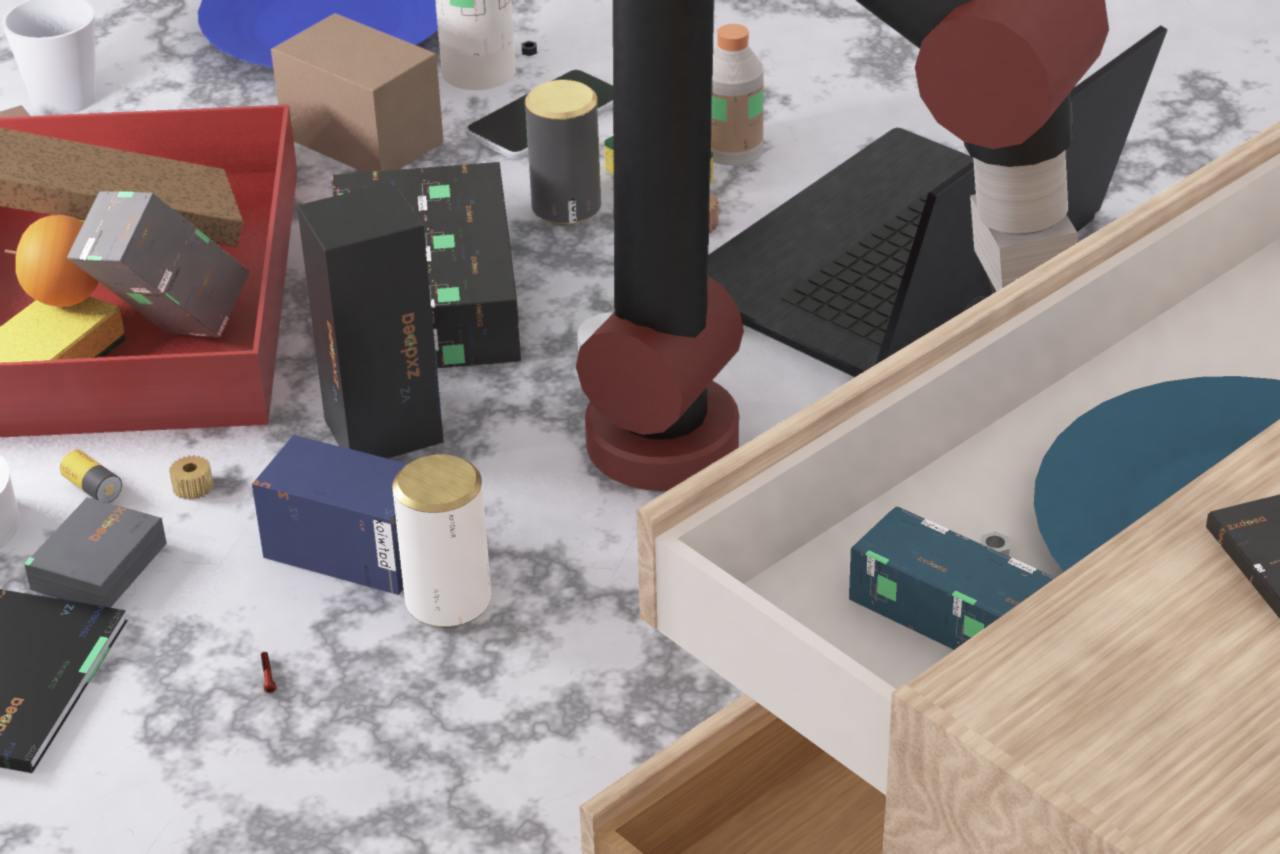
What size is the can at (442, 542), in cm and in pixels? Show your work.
True size ≈ 13.3 cm
Endpoints: (435, 455), (449, 626)
Apparent size = √((449 − 435)² + (626 − 455)²) = 172 px
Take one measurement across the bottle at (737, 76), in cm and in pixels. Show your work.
True size ≈ 13.8 cm
Endpoints: (736, 165), (739, 24)
Apparent size = √((739 − 736)² + (165 − 24)²) = 141 px
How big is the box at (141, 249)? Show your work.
True size ≈ 14.7 cm
Endpoints: (90, 210), (229, 315)
Apparent size = √((229 − 90)² + (315 − 210)²) = 174 px
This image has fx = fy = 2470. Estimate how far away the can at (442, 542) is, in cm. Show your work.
Depth = focal length × true size / apparent size = 2470 × 13.3 / 172 = 191.0 cm
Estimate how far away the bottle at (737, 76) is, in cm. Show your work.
Depth = focal length × true size / apparent size = 2470 × 13.8 / 141 = 241.7 cm
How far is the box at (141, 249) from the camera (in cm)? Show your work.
Depth = focal length × true size / apparent size = 2470 × 14.7 / 174 = 208.7 cm
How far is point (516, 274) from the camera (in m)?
2.245
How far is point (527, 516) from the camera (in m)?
1.975
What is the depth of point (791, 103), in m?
2.471
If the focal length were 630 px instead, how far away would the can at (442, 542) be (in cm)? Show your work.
Depth = focal length × true size / apparent size = 630 × 13.3 / 172 = 48.7 cm
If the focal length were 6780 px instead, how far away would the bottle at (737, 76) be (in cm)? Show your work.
Depth = focal length × true size / apparent size = 6780 × 13.8 / 141 = 663.6 cm
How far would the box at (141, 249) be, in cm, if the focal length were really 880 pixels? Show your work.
Depth = focal length × true size / apparent size = 880 × 14.7 / 174 = 74.3 cm
